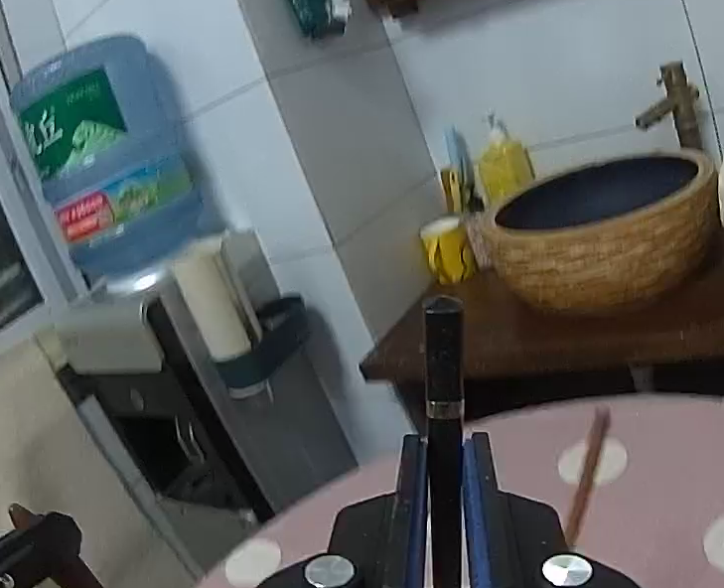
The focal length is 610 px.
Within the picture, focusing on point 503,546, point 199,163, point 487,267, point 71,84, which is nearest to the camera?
point 503,546

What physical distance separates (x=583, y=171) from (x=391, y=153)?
368 millimetres

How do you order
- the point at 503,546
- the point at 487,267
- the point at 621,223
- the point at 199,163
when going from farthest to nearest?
the point at 487,267 > the point at 199,163 > the point at 621,223 > the point at 503,546

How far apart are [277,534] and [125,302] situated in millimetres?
455

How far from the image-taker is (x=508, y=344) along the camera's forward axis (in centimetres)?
86.5

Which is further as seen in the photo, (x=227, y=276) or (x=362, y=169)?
(x=362, y=169)

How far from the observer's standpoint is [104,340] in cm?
95.5

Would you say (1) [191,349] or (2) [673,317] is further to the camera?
(1) [191,349]

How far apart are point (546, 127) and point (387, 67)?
34.5 cm

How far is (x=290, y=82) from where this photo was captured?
95.9cm

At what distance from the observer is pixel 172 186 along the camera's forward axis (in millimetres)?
973

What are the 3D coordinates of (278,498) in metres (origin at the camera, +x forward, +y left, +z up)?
(1.050, 0.156, -0.364)

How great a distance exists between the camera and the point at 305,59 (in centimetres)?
98.7

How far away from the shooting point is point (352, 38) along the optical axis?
3.618ft

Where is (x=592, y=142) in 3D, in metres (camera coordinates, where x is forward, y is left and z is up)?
(1.087, -0.436, 0.294)

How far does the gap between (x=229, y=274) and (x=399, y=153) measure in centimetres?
46.8

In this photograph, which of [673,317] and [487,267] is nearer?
[673,317]

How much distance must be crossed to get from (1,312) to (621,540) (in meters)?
1.116

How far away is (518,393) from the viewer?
953 millimetres

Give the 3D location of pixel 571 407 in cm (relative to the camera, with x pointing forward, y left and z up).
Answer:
(66.2, -23.8, -13.1)

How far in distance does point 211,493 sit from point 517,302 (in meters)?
0.670

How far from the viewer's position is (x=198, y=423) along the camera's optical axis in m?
0.951

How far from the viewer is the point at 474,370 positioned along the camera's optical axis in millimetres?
886
